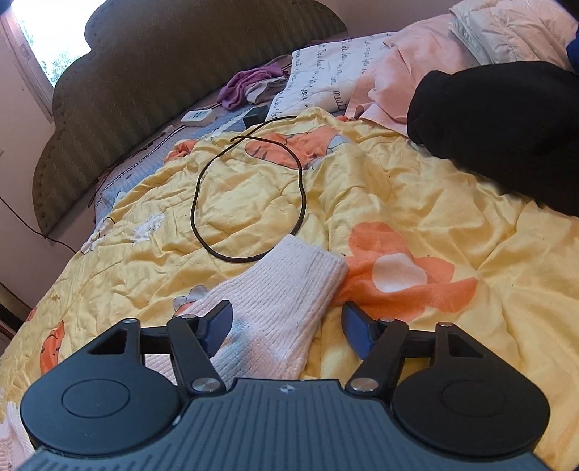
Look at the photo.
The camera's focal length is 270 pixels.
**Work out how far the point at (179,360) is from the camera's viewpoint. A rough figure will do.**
7 centimetres

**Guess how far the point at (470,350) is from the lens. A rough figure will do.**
6 centimetres

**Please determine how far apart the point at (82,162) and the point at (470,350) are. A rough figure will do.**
130 centimetres

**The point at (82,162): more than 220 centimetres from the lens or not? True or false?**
false

